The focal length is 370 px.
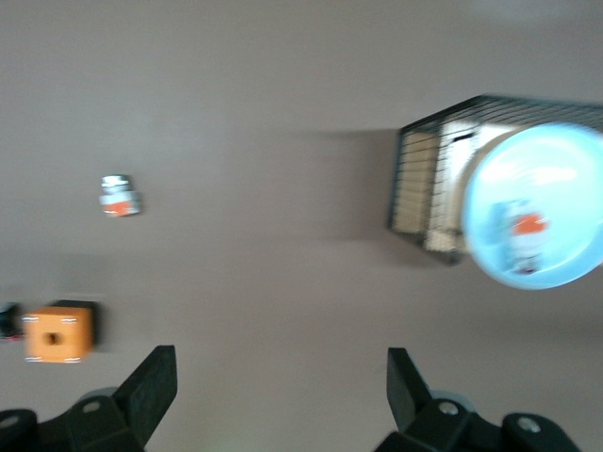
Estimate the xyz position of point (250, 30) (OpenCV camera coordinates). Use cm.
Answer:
(-8.1, -29.7, 54.1)

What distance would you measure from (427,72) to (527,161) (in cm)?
22.4

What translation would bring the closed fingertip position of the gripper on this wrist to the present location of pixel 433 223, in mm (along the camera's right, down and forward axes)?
(166, -70, 276)

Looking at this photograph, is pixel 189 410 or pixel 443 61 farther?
pixel 189 410

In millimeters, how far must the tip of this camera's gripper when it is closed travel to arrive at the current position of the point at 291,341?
474

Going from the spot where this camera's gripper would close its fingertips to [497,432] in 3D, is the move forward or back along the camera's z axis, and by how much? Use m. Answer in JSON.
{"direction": "back", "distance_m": 0.063}

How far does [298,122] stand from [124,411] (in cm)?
50.5

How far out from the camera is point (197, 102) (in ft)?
1.826

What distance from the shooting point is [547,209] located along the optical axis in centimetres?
42.4

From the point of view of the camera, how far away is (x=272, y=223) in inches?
23.14

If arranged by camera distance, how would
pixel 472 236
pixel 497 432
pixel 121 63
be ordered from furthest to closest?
pixel 121 63 > pixel 472 236 > pixel 497 432

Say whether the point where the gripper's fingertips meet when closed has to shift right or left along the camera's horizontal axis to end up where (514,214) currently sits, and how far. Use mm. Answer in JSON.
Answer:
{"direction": "right", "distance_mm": 246}

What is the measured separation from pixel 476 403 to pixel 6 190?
864 millimetres

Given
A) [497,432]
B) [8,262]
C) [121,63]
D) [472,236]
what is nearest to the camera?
[497,432]

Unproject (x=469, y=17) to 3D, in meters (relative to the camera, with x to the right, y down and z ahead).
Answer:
(0.247, -0.318, 0.540)

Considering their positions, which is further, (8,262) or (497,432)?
(8,262)

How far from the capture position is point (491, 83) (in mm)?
556

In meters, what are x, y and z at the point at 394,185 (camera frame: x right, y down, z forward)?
(0.142, -0.070, 0.576)

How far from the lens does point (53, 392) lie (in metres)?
0.632

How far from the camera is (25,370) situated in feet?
2.052

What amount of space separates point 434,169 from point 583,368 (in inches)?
19.78

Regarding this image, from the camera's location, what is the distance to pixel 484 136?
415 mm

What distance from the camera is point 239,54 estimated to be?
1.791 feet

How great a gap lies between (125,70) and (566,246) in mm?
648

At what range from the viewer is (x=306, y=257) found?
59.7cm

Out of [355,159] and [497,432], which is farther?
[355,159]

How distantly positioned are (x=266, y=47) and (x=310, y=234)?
0.293 metres
